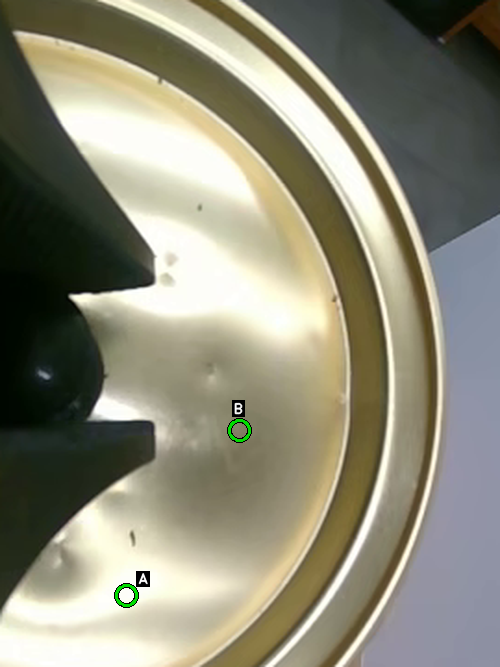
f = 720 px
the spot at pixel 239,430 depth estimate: 5.9 inches.
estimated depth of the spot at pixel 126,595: 5.4 inches.
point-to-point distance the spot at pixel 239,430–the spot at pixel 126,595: 1.6 inches.
